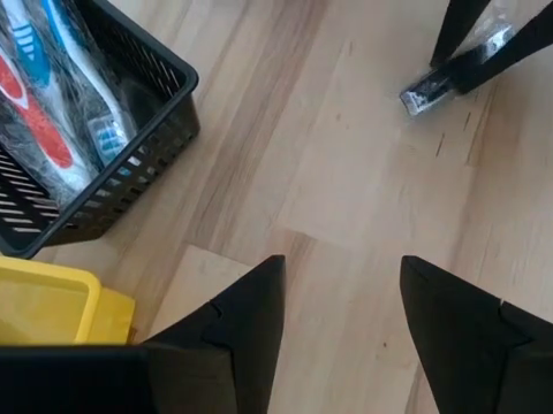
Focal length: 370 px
> As seen in the frame, should the yellow basket near (15, 303) be carried up or down to reach the black basket near (2, 199)?
up
> The black basket near (2, 199) must be brought in line with the gripper. Does it move left or right in the image?
right
> Which lateral side of the yellow basket near (15, 303), as seen in the photo, are the fingertips on?
right
